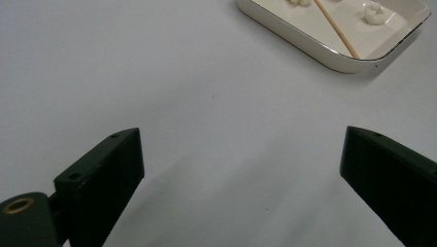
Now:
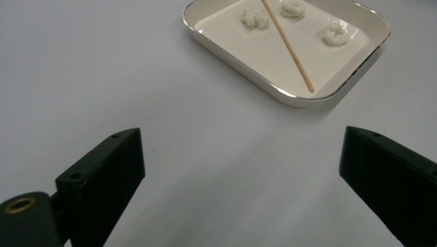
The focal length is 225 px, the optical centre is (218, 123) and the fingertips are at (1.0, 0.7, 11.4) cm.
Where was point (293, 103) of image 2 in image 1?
[340, 66]
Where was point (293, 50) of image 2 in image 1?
[336, 24]
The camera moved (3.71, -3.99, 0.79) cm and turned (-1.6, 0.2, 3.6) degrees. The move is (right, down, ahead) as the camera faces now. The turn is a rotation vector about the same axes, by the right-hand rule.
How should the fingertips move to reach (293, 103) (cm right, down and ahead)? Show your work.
Same point in image 1: (340, 66)
Lens distortion: small
Without the rotation = (340, 66) rotated by (1.6, -0.2, -3.6) degrees = (336, 52)
Shift in y = 52 - 103 = -51 px
Pixels from centre = 52 - 123 = -71 px
Depth = (focal length * move down - pixels from centre * move ahead) / shift = (225 * (-3.99) - (-71) * 0.79) / (-51) = (-897.75 - (-56.09)) / (-51) = -841.66 / (-51) = 16.5 cm
Right of the camera = (x - centre x) * depth / focal length = (293 - 218) * 16.5 / 225 = 5.5 cm
Down from the camera = (y - centre y) * depth / focal length = (103 - 123) * 16.5 / 225 = -1.5 cm
Offset = (right, down, depth) - fingertips = (5.5, -1.5, 16.5) - (1.0, 0.7, 11.4) = (4.5, -2.2, 5.1) cm
Between the fingers? no
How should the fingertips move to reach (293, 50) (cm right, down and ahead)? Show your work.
Same point in image 1: (336, 24)
Lens distortion: small
Without the rotation = (336, 24) rotated by (1.6, -0.2, -3.6) degrees = (330, 9)
Shift in y = 9 - 50 = -41 px
Pixels from centre = 9 - 123 = -114 px
Depth = (focal length * move down - pixels from centre * move ahead) / shift = (225 * (-3.99) - (-114) * 0.79) / (-41) = (-897.75 - (-90.06)) / (-41) = -807.69 / (-41) = 19.7 cm
Right of the camera = (x - centre x) * depth / focal length = (293 - 218) * 19.7 / 225 = 6.6 cm
Down from the camera = (y - centre y) * depth / focal length = (50 - 123) * 19.7 / 225 = -6.4 cm
Offset = (right, down, depth) - fingertips = (6.6, -6.4, 19.7) - (1.0, 0.7, 11.4) = (5.6, -7.1, 8.3) cm
Between the fingers? no
